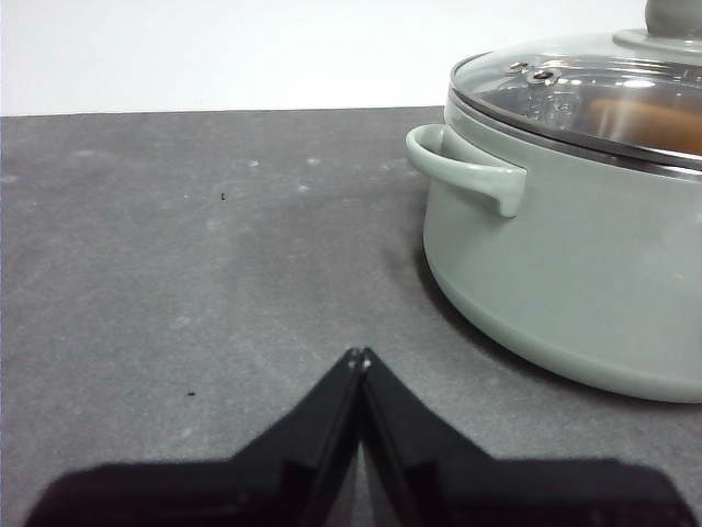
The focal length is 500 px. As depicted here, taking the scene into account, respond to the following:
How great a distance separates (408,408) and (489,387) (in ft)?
0.64

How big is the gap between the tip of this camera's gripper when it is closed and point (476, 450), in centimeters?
5.4

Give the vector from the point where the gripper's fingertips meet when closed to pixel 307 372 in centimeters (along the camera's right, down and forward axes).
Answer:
(-2.9, 3.5, 15.0)

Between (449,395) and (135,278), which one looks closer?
(449,395)

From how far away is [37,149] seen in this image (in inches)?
21.95

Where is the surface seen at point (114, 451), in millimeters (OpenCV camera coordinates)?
(-116, 89, 238)

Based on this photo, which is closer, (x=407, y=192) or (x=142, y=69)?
(x=407, y=192)

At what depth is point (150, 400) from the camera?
0.866 feet

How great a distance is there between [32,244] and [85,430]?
8.26 inches

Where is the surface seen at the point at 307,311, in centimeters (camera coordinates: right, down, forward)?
(-3.4, 3.1, 33.0)

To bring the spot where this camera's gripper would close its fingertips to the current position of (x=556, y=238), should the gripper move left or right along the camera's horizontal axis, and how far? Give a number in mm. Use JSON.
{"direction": "right", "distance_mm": 90}

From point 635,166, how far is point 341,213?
27.7 cm

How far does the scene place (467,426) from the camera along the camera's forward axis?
0.26m

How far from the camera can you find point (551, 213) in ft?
0.74

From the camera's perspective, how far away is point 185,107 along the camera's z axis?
0.69 metres

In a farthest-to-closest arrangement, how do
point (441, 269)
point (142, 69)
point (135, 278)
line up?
point (142, 69), point (135, 278), point (441, 269)

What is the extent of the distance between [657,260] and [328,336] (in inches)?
7.13

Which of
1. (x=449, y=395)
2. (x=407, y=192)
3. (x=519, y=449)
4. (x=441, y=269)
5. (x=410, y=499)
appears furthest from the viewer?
(x=407, y=192)

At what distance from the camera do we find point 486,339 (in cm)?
30.9

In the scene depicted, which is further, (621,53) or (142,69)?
(142,69)

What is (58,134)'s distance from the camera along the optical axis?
60.1 centimetres

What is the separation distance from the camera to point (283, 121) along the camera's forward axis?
0.66 metres

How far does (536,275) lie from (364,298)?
131mm

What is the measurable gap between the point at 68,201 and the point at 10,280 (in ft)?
0.41

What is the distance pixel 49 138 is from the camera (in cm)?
58.6

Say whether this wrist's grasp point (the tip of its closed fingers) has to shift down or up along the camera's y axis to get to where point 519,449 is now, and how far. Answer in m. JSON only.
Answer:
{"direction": "down", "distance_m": 0.064}

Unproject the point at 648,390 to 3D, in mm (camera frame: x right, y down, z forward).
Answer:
(141, 61, 243)
